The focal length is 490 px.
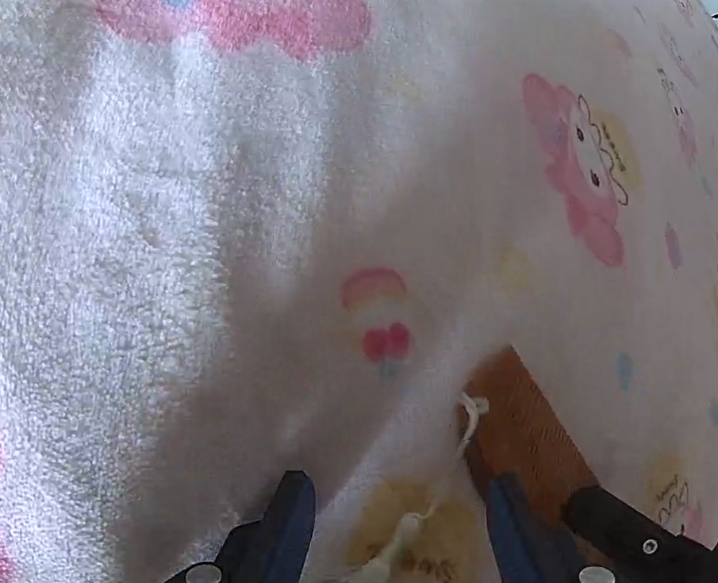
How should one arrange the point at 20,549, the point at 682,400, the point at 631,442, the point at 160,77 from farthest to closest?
1. the point at 682,400
2. the point at 631,442
3. the point at 160,77
4. the point at 20,549

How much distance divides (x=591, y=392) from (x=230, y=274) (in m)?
0.14

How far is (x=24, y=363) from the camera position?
0.255 ft

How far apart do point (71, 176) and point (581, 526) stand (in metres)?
0.18

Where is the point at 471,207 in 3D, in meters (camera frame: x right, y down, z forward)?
(0.036, -0.028, 0.153)

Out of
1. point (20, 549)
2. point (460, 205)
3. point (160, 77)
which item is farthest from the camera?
point (460, 205)

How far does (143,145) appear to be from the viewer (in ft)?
0.32

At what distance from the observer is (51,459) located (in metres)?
0.08

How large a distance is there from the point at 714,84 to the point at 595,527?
658mm

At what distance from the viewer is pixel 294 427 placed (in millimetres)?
109

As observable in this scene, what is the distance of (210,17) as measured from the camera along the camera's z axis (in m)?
0.11

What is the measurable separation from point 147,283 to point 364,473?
0.07 meters

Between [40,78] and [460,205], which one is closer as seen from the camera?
[40,78]

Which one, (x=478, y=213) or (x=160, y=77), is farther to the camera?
(x=478, y=213)

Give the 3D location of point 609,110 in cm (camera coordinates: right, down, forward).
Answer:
(13.4, -10.5, 23.1)

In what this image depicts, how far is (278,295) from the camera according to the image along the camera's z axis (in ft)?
0.36

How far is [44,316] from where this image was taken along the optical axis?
0.08 metres

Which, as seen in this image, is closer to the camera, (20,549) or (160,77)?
(20,549)

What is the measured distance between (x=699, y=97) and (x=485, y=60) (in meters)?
0.41

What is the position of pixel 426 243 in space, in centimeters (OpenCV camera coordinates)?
(1.9, -1.4, 14.0)

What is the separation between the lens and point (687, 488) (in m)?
0.22

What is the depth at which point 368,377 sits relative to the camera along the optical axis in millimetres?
123

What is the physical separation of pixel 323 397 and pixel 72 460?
0.06 m
